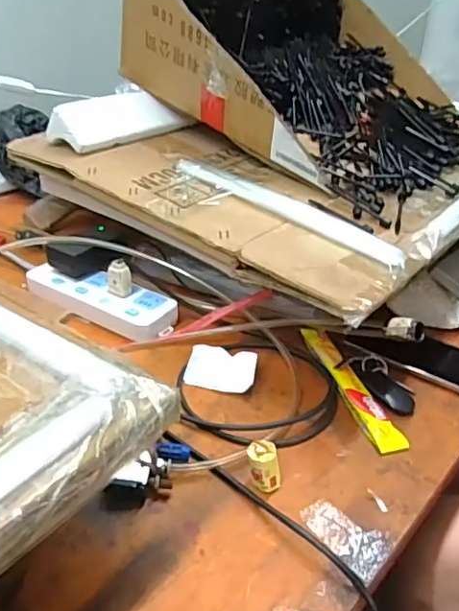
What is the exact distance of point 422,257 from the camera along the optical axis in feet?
1.972

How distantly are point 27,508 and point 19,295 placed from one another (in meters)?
0.272

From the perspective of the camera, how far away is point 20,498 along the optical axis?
30.3cm

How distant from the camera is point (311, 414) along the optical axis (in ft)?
1.857

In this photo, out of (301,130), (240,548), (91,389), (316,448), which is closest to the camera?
(91,389)

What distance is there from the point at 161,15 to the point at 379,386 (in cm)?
56.0

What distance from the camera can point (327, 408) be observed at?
57.4 cm

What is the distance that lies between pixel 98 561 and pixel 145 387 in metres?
0.150

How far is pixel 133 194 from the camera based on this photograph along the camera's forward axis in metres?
0.687

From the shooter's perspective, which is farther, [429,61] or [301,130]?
[429,61]

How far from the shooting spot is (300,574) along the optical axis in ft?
1.381

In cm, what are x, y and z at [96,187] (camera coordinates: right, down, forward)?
(-17.0, -15.1, 71.5)

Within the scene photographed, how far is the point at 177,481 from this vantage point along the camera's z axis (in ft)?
1.603

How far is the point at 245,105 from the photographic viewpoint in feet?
2.376

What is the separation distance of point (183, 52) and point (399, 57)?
1.501ft

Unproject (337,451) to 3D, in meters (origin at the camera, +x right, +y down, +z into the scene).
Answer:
(0.104, 0.140, 0.530)

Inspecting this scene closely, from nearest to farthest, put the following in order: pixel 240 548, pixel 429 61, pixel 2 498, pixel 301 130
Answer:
pixel 2 498 → pixel 240 548 → pixel 301 130 → pixel 429 61

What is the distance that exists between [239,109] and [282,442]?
17.32 inches

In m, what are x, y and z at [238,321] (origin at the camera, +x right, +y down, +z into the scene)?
(0.011, 0.020, 0.681)

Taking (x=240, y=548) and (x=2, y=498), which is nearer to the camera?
(x=2, y=498)

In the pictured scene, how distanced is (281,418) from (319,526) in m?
0.130

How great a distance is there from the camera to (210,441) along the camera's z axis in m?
0.532
